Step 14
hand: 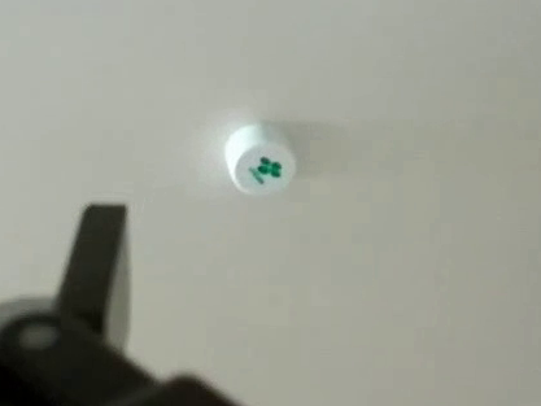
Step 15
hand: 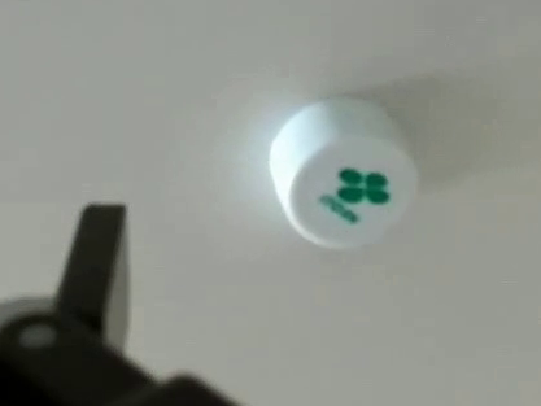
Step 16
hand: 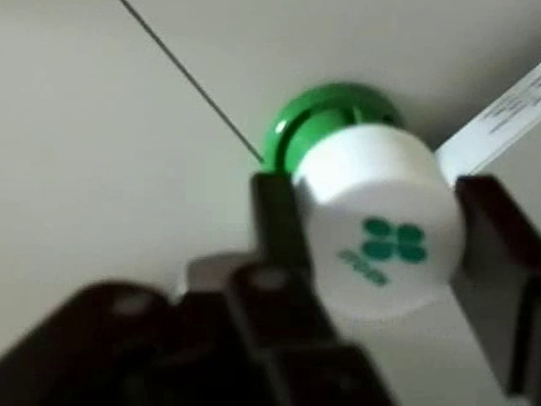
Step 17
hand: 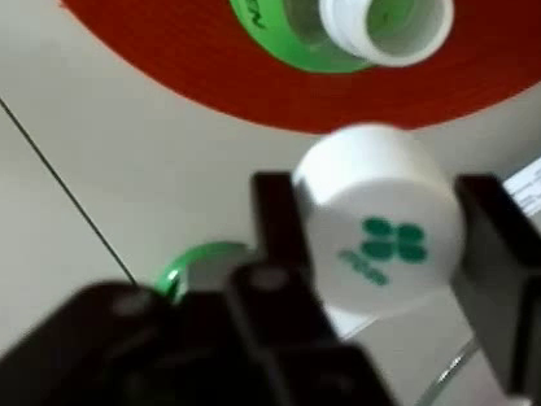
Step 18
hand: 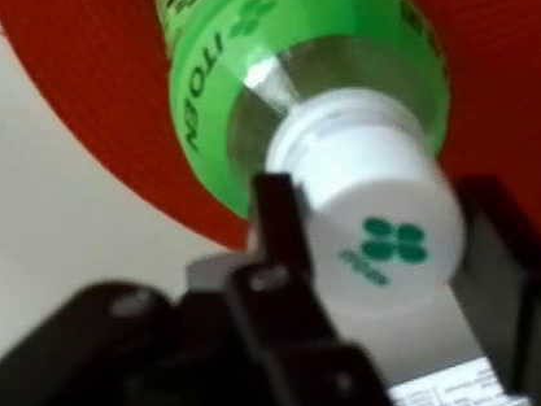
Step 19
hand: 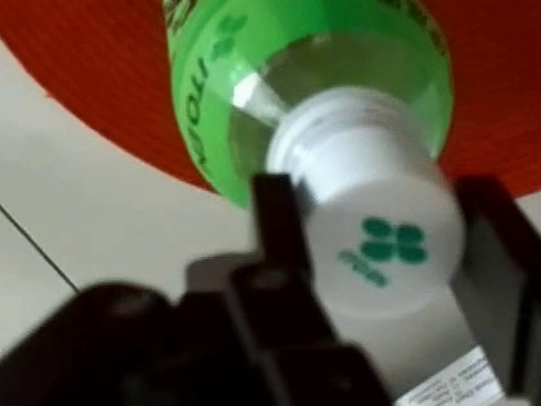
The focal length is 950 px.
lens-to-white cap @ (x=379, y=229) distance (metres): 0.166
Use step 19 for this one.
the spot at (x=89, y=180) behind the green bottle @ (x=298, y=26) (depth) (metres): 0.189
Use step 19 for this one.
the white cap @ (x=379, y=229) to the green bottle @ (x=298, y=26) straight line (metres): 0.061
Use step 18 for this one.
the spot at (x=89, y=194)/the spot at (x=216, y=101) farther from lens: spot at (x=89, y=194)
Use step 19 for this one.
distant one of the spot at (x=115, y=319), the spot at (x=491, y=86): spot at (x=491, y=86)
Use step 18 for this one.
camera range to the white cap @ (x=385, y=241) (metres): 0.167
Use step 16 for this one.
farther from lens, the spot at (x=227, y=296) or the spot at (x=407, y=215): spot at (x=407, y=215)
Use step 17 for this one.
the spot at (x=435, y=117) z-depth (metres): 0.485
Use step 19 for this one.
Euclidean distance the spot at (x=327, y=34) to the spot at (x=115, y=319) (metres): 0.108
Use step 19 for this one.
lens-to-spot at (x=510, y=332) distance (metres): 0.146
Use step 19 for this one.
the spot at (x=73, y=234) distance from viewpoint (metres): 0.408
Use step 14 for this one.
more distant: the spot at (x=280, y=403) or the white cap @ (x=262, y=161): spot at (x=280, y=403)
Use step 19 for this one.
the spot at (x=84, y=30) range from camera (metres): 0.365
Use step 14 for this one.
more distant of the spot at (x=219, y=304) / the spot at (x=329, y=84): spot at (x=219, y=304)
